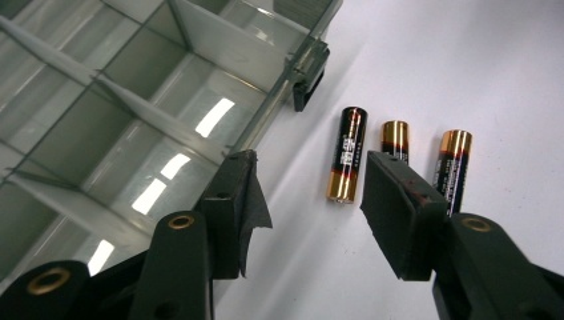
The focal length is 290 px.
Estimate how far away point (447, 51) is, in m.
0.18
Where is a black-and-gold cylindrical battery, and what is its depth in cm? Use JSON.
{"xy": [341, 188], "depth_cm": 14.3}
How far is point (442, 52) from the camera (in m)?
0.18
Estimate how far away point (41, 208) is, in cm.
12.8
